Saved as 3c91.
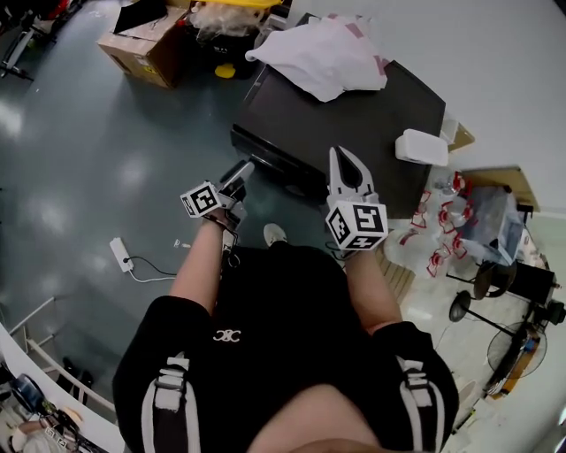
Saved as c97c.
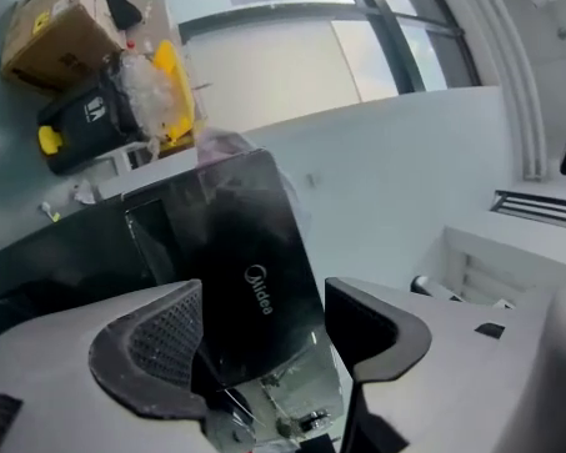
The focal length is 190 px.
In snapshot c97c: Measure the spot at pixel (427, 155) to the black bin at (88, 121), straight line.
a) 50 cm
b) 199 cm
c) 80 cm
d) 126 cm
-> b) 199 cm
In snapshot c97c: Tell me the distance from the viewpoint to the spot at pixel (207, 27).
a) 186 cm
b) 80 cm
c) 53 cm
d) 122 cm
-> b) 80 cm
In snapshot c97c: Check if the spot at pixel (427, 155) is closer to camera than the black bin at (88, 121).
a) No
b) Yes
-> a) No
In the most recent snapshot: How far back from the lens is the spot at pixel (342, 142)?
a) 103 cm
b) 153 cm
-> a) 103 cm
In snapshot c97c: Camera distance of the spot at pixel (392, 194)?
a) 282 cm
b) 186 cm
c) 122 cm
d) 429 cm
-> c) 122 cm
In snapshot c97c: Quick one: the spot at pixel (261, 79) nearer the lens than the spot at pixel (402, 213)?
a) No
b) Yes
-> b) Yes
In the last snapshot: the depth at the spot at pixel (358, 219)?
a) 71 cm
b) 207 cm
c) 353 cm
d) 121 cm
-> d) 121 cm
